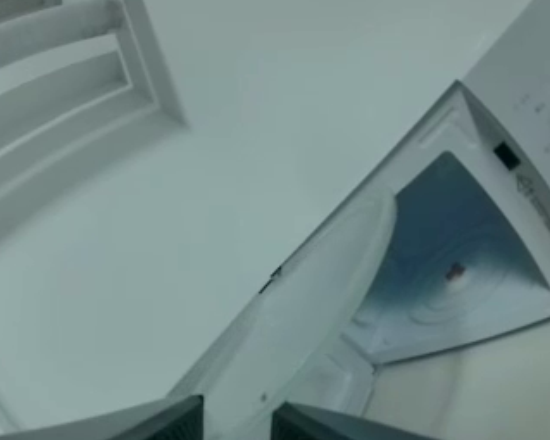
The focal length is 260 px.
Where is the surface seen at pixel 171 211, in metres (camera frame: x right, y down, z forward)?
(-0.287, -0.030, 0.698)

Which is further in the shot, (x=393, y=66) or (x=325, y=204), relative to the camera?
(x=325, y=204)

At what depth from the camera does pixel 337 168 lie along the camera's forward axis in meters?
0.672

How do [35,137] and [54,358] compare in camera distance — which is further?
[35,137]

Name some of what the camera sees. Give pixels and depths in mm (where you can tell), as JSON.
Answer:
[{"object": "white chair", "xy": [12, 56]}, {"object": "cavity floor", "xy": [443, 268], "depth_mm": 402}, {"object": "plate", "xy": [297, 294]}]

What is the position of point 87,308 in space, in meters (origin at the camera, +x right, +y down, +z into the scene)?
(-0.427, 0.187, 0.477)

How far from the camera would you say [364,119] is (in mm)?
566

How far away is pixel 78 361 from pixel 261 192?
0.692 metres

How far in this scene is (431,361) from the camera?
30.9 centimetres

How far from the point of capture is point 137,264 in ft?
1.898

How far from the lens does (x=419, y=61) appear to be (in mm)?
442

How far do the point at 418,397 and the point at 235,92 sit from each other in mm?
787

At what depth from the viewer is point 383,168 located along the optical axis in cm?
23.6

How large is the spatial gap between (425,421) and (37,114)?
1314 millimetres

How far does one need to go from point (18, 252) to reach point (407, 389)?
2.871ft

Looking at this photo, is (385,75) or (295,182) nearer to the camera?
(385,75)

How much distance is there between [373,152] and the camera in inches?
23.33

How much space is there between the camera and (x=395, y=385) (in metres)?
0.327
